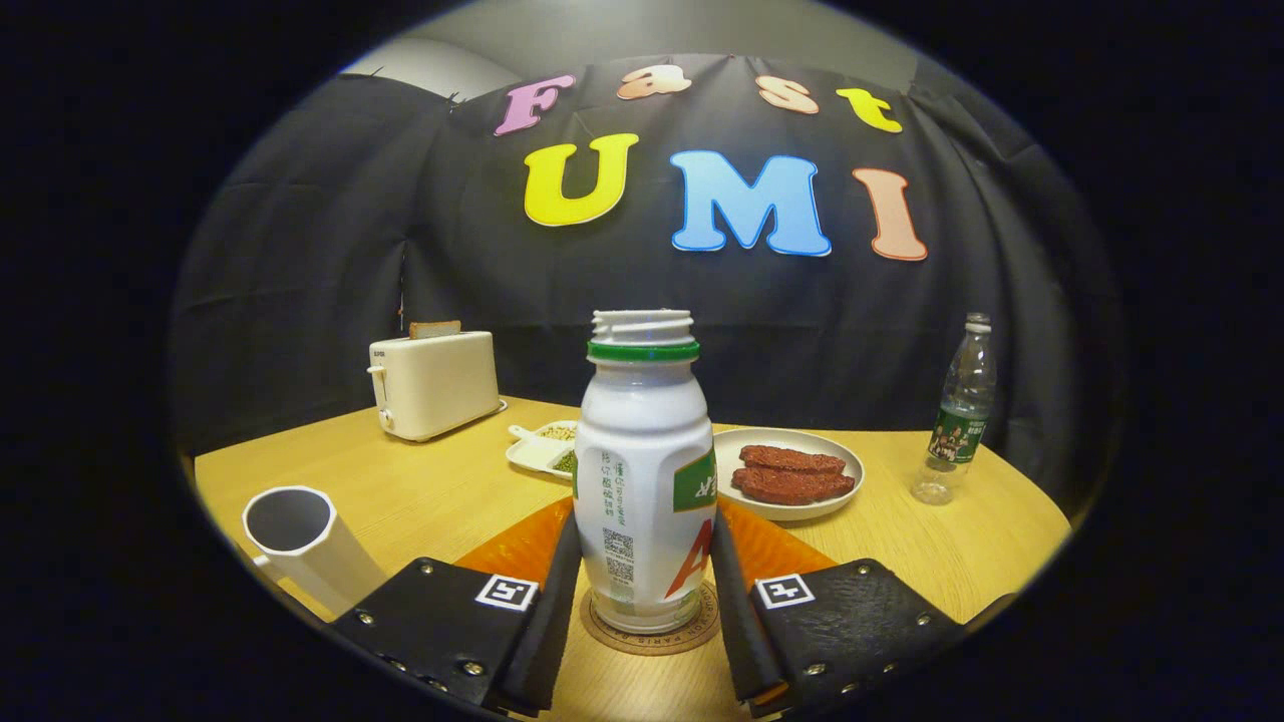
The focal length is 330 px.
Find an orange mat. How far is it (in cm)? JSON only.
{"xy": [503, 549], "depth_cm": 8.9}
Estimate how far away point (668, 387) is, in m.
0.098
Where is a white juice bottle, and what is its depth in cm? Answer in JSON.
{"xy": [642, 471], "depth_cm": 9.3}
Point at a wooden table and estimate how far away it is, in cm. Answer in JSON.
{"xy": [421, 490], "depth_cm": 27.4}
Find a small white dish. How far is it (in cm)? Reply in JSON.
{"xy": [543, 448], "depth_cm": 37.2}
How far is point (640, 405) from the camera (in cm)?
9.5
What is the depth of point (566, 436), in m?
0.412
